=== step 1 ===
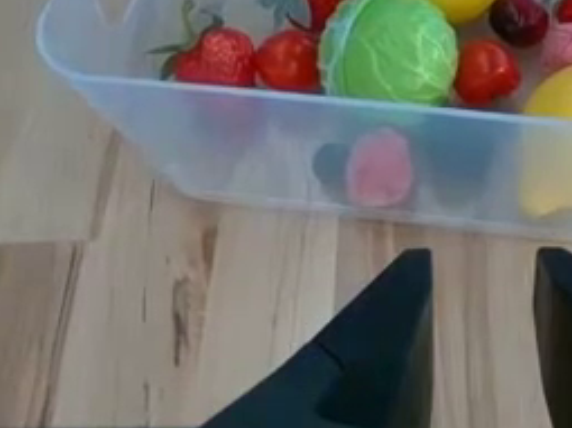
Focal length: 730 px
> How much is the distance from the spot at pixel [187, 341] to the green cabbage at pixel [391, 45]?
roughly 0.121m
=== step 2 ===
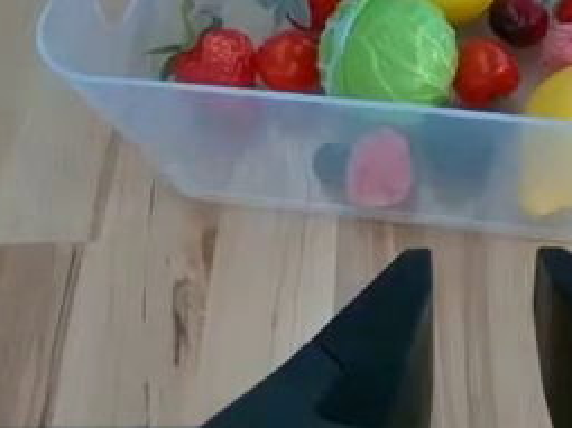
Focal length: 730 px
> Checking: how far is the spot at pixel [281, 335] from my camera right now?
roughly 0.253m
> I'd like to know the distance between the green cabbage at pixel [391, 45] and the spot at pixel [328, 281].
roughly 0.085m
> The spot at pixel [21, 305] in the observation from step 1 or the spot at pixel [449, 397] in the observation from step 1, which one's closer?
the spot at pixel [449, 397] in the observation from step 1
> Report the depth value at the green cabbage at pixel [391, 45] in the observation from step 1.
roughly 0.245m
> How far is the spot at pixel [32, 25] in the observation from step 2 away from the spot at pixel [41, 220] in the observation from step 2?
roughly 0.105m
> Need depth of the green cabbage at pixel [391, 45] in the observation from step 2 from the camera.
roughly 0.248m
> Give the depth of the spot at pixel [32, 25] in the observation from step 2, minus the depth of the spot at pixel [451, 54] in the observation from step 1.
0.096m
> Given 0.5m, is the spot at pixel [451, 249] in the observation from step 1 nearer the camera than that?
yes
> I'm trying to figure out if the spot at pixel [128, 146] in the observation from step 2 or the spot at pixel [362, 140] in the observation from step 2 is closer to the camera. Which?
the spot at pixel [362, 140] in the observation from step 2
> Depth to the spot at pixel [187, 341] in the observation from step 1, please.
roughly 0.259m
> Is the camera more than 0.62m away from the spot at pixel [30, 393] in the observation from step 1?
no
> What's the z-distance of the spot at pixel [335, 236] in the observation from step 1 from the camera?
roughly 0.266m
